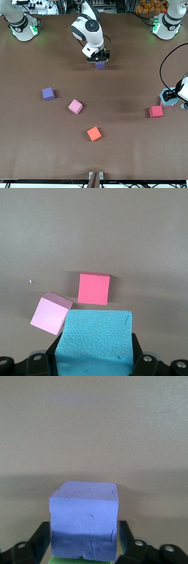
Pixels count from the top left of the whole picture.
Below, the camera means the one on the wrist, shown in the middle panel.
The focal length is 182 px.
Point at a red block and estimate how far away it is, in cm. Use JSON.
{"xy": [93, 288], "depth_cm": 37.1}
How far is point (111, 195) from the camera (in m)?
0.41
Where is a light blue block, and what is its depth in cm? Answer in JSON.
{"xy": [97, 342], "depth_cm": 13.2}
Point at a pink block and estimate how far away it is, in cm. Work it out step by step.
Location: (50, 312)
Edges: (43, 329), (59, 296)
Span in pixels = sqrt((59 - 43)**2 + (329 - 296)**2) = 37 px
True span ~ 7.9 cm
Distance = focal length * true span / span in pixels = 182 * 7.9 / 37 = 38.9 cm
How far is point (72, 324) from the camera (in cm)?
14.9
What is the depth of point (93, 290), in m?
0.37
